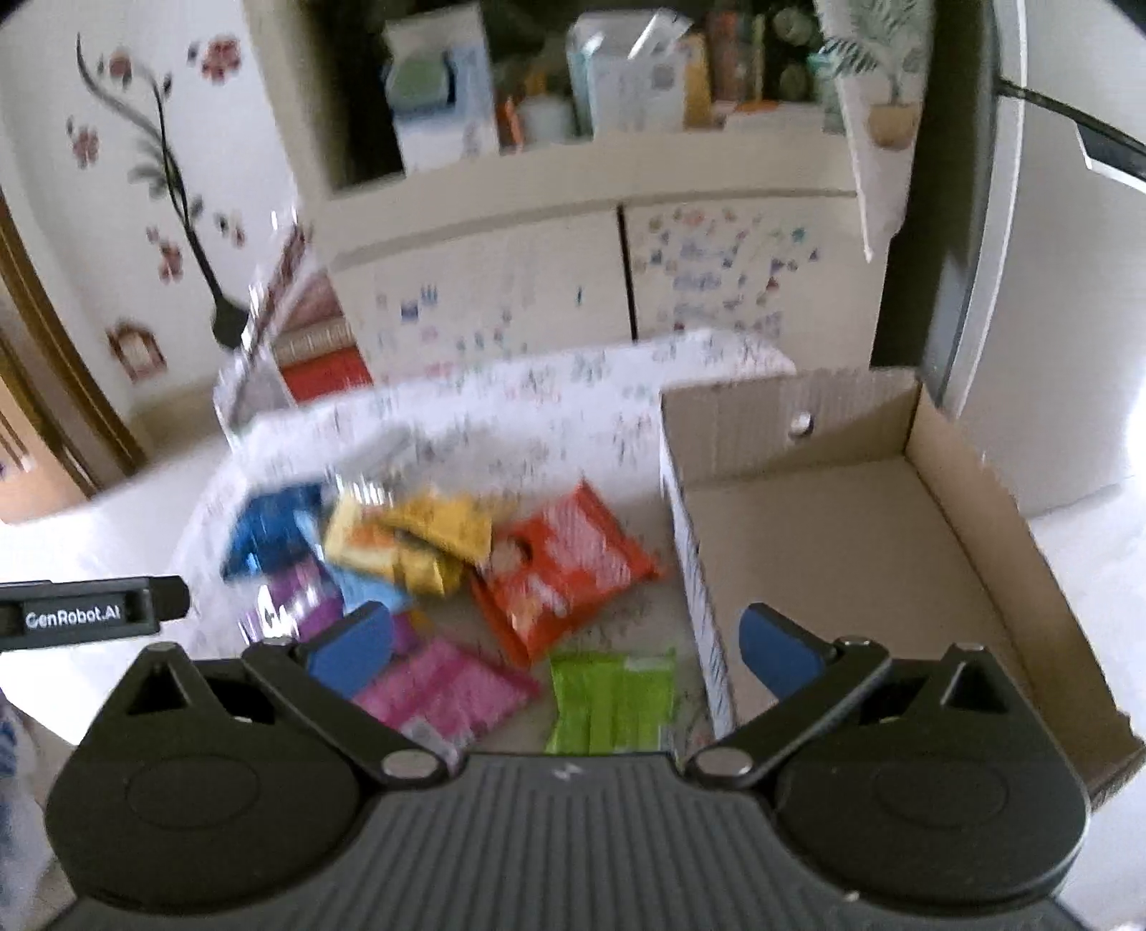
Q: Which way must the blue packet at (268, 541) move to reach the cardboard box at (865, 521), left or right?
A: right
Q: Left or right: which way does the red packet at (559, 563) travel to reach the blue packet at (268, 541) in this shot?
A: left
Q: If the gripper fingers can only open to 17 cm, is the red packet at (559, 563) too wide to fit between them? Write 1 for yes and 0 for no.
A: 0
